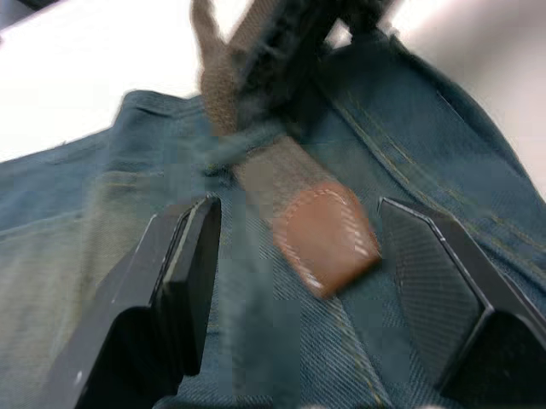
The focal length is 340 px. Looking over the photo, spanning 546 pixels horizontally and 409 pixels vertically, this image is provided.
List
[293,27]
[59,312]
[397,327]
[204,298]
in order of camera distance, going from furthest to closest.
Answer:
[59,312], [293,27], [397,327], [204,298]

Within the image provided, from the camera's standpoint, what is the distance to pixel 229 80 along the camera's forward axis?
144 mm

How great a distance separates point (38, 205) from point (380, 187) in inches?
8.12

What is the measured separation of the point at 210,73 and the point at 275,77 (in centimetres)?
3.3

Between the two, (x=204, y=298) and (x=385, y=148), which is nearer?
(x=204, y=298)

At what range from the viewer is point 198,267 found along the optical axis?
67 mm

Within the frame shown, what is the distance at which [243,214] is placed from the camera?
0.142 metres

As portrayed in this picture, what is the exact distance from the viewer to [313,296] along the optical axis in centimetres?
11.0

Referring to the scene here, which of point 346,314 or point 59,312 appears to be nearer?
point 346,314

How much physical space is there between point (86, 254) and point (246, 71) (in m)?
0.120

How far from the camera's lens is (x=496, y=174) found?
11.5 centimetres

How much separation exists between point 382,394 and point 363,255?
3.6 cm

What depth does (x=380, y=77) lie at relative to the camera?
6.10 inches

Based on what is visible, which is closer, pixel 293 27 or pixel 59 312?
pixel 293 27

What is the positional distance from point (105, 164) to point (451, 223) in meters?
0.187

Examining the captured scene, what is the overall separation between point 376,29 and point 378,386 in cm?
15.5

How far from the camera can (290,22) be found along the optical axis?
4.89 inches

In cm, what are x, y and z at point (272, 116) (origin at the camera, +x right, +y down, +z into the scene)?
(0.1, -3.9, 14.9)

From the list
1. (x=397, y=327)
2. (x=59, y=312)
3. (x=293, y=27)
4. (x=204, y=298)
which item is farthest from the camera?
(x=59, y=312)

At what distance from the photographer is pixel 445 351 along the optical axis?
0.211ft

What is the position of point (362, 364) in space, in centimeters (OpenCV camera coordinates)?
(2.6, 4.5, 9.3)

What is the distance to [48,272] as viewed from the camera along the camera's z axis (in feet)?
0.585

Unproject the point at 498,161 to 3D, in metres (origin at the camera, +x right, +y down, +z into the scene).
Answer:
(0.080, -0.015, 0.117)
